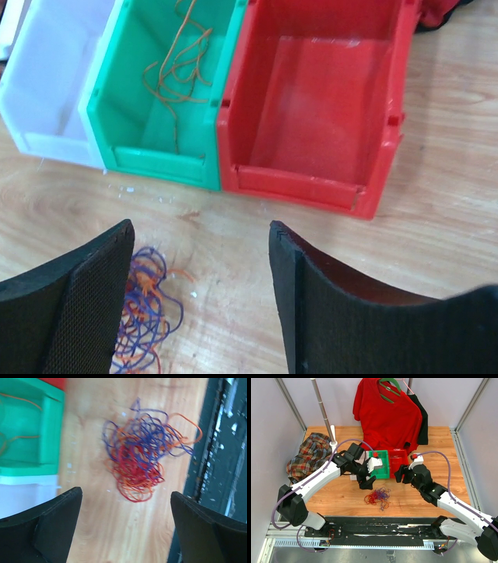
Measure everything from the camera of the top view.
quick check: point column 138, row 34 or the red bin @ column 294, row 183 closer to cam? red bin @ column 294, row 183
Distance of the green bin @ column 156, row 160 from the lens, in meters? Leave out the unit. 0.289
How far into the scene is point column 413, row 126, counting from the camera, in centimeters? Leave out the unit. 29.2
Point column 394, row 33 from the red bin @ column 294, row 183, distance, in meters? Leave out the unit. 0.127
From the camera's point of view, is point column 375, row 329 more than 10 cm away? No
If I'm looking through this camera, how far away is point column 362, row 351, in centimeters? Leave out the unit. 6.0
